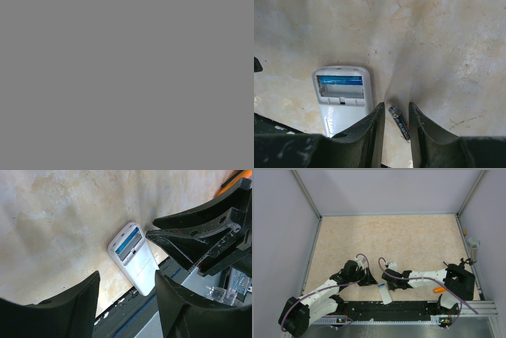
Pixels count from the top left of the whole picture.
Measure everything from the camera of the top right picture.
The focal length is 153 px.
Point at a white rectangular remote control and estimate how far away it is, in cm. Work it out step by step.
Position in the image: (341, 117)
Endpoints: (318, 103), (371, 91)
Size in the image = √((371 - 318)² + (103 - 91)²) = 54 px
True size ≈ 5.4 cm
Depth = focal length · true size / size in the image = 153 · 5.4 / 54 = 15.3 cm
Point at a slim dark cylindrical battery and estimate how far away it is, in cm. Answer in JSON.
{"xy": [400, 123], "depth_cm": 15.6}
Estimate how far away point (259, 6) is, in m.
0.139
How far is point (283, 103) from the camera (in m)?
0.177
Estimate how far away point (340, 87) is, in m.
0.144
